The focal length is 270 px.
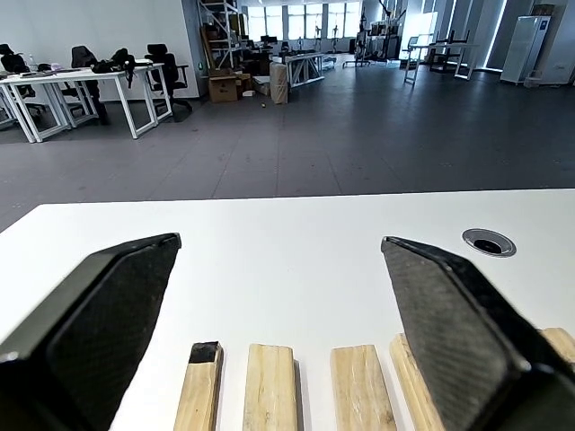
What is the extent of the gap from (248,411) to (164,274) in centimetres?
15.0

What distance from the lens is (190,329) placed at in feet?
0.85

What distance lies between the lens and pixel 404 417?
19.6 centimetres

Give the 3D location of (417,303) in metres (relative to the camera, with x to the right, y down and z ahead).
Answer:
(0.035, 0.020, 0.074)

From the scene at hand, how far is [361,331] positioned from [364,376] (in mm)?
55

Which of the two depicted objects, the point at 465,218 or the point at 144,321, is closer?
the point at 144,321

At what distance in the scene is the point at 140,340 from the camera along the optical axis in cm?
7.2

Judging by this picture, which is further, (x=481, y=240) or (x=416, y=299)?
(x=481, y=240)

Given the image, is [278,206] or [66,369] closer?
[66,369]

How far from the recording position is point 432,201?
1.430ft

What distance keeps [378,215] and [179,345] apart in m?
0.31

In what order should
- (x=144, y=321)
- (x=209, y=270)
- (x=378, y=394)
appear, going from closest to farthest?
(x=144, y=321) < (x=378, y=394) < (x=209, y=270)

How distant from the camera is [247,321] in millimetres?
266

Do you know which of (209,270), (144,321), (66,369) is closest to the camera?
(66,369)

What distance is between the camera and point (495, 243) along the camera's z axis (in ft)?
1.14

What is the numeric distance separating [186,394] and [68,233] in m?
0.33

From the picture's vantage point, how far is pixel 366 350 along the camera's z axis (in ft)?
0.71

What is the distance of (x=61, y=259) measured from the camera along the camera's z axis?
350 mm

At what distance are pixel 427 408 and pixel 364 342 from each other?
67 millimetres

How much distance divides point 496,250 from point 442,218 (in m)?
0.08

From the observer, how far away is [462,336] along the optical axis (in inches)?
2.22

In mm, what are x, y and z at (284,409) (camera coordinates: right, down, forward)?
(-3, 121, 185)

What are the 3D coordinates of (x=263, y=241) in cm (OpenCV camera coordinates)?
(-3.4, 1.4, 36.7)
